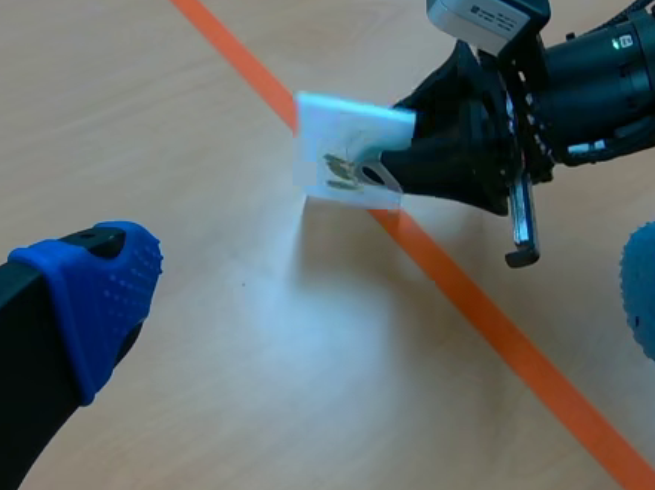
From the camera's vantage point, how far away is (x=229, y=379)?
0.308 meters

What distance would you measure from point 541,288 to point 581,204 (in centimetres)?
7.4

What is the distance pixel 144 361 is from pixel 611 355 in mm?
252

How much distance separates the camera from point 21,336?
83mm

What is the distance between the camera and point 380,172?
0.315 m

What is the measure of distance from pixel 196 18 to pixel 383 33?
0.149m

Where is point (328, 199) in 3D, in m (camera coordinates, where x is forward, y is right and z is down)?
(0.368, 0.001, -0.029)

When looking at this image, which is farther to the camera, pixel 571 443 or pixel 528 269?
pixel 528 269

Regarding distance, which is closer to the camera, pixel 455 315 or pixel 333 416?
pixel 333 416

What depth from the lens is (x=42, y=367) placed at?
8.8cm

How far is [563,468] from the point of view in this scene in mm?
287

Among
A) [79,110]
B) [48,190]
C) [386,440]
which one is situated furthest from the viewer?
[79,110]

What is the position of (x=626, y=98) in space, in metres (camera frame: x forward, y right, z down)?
(0.236, 0.124, -0.061)

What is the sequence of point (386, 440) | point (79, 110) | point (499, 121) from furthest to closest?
point (79, 110), point (386, 440), point (499, 121)

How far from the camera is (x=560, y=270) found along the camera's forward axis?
34.6 centimetres

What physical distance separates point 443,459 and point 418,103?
0.179 m

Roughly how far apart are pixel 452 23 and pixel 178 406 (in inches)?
8.80

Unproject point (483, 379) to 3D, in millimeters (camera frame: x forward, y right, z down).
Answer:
(310, 83, 71)

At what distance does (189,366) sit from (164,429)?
0.034 m

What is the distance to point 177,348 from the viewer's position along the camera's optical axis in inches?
12.47

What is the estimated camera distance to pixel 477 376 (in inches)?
12.24

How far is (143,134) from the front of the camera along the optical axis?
39.4 cm

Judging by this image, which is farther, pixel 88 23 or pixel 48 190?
pixel 88 23
